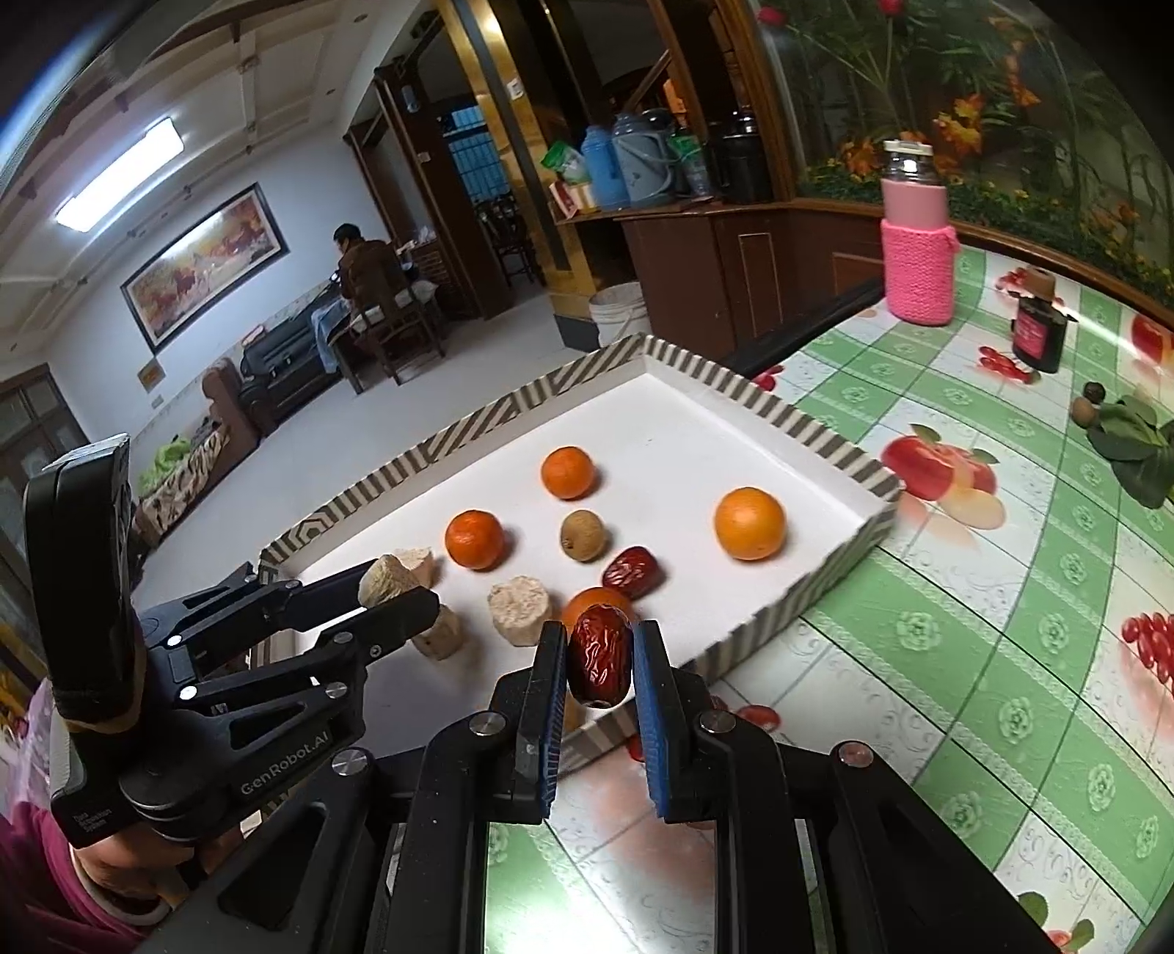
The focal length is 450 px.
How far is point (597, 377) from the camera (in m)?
0.324
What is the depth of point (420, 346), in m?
3.182
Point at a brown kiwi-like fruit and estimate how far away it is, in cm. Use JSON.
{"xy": [584, 536], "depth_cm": 22.2}
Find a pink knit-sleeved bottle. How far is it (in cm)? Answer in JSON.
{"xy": [918, 243], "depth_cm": 27.1}
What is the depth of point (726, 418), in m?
0.274
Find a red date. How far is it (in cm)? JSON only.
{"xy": [633, 569], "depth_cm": 20.3}
